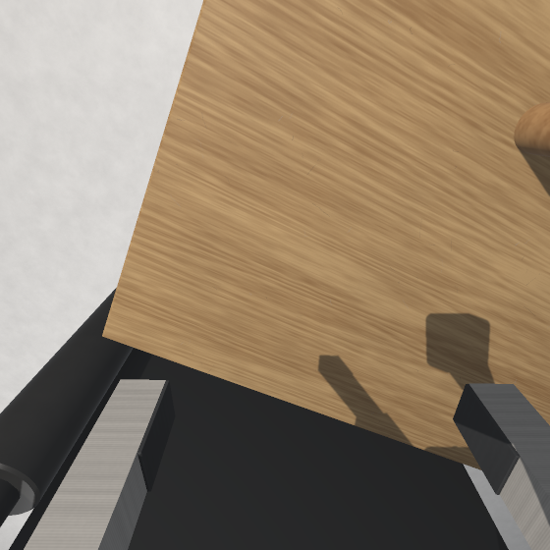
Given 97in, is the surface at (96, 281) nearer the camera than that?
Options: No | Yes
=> Yes
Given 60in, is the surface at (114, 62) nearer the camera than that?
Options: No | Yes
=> Yes
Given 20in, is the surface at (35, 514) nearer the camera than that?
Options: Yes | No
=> Yes
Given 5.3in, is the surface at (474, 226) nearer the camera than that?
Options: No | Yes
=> No
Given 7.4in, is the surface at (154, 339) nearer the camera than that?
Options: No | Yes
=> No
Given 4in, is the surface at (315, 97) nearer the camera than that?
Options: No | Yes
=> No
